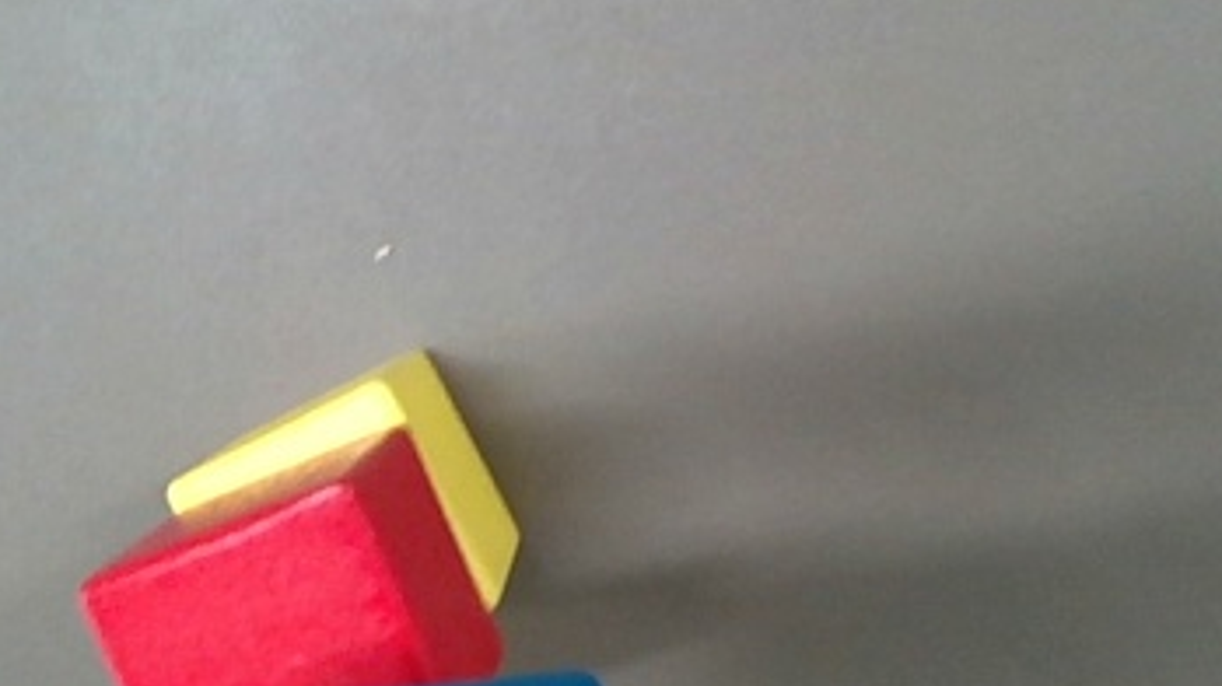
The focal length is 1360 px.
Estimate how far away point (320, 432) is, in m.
0.26
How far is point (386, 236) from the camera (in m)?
0.30
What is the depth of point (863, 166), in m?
0.29
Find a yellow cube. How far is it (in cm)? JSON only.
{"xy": [404, 397], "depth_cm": 27.6}
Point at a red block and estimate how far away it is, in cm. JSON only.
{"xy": [327, 582], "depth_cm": 20.7}
